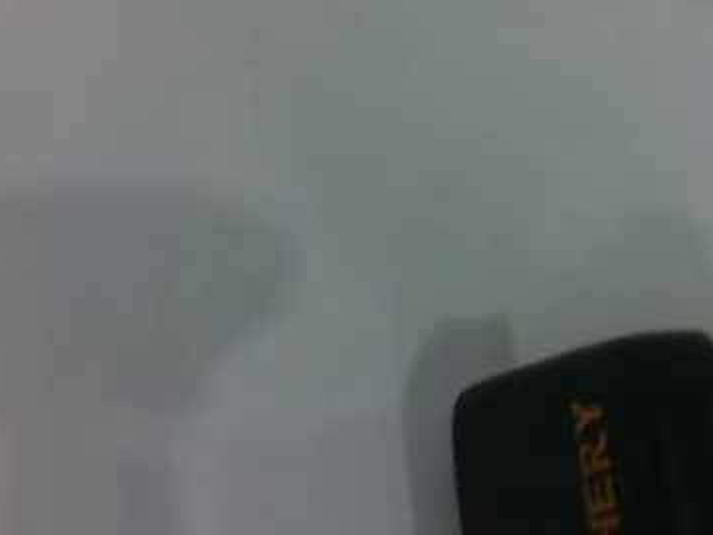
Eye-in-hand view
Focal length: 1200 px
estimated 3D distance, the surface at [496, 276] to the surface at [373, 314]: 28 millimeters
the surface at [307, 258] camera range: 265 millimeters
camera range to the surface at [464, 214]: 267 millimeters
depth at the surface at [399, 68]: 274 millimeters
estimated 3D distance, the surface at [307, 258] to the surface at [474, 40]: 64 millimeters
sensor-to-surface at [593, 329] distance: 262 millimeters
